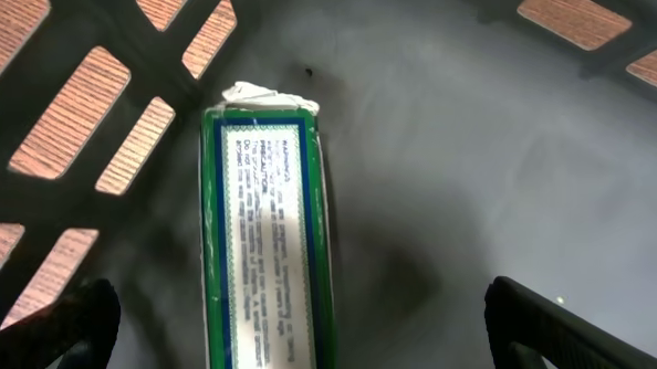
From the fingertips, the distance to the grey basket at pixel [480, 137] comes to 0.07 m.
